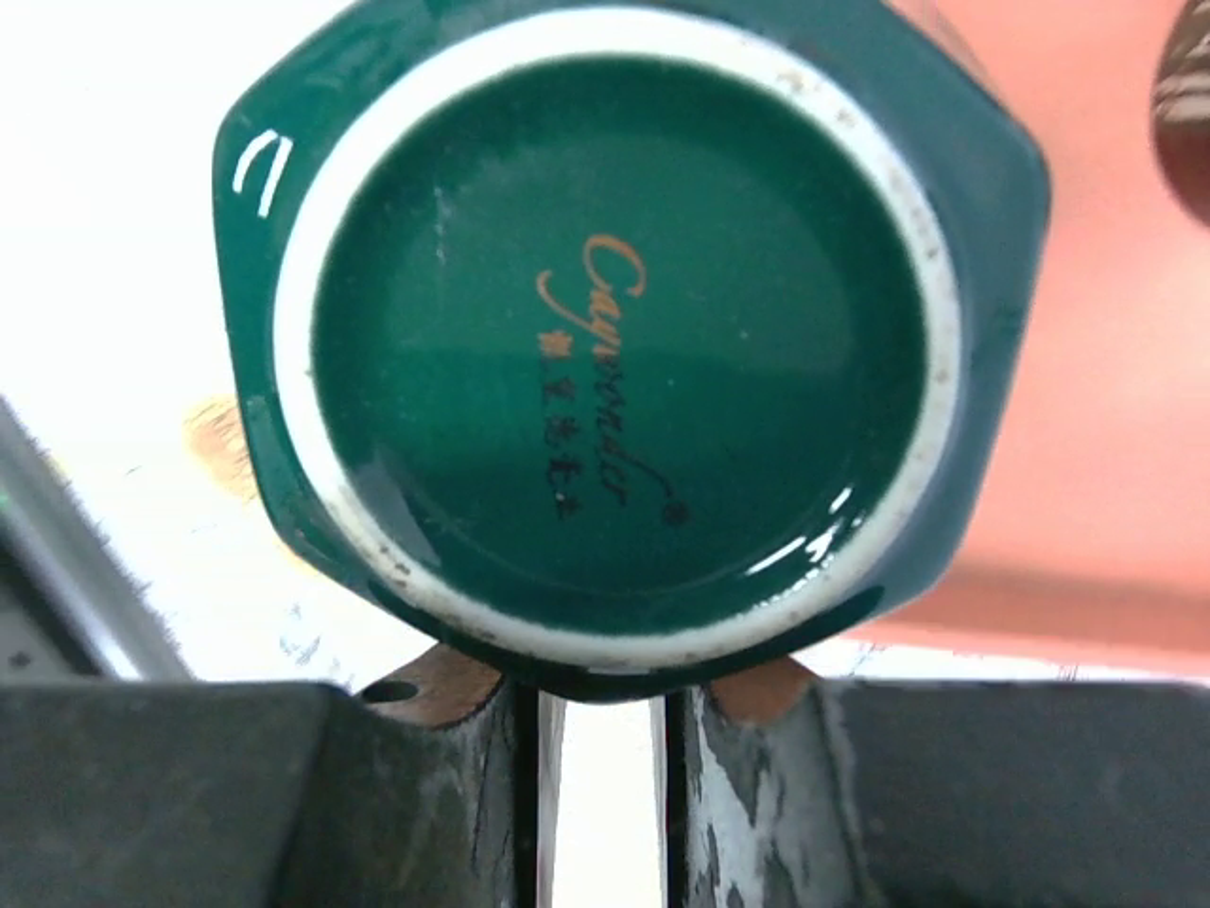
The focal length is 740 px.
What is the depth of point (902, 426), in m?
0.073
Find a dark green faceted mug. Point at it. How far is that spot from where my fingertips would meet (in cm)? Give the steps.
Where the fingertips would meet: at (603, 558), depth ≈ 14.9 cm
Dark green faceted mug: at (628, 303), depth ≈ 7.1 cm
Ahead = object depth - fingertip depth = 7.1 - 14.9 = -7.8 cm
Right of the fingertips ≈ 0.3 cm
Down from the fingertips ≈ -3.5 cm
Straight-line distance = √(ahead² + right² + down²) = √((-7.8)² + 0.3² + (-3.5)²) = 8.6 cm
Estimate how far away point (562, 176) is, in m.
0.068
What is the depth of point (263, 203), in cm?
7.0
